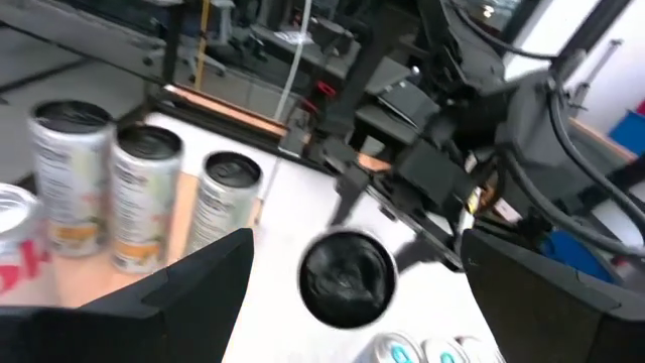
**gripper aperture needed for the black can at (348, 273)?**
Just about 5.6 centimetres.

